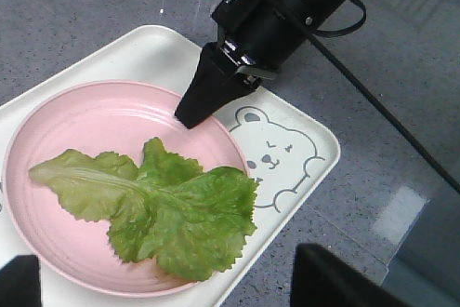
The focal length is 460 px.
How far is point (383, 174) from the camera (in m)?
0.459
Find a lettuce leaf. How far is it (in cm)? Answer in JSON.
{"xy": [179, 215], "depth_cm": 34.9}
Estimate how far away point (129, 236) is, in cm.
34.8
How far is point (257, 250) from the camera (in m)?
0.385
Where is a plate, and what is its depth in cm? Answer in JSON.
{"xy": [93, 118], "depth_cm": 44.9}
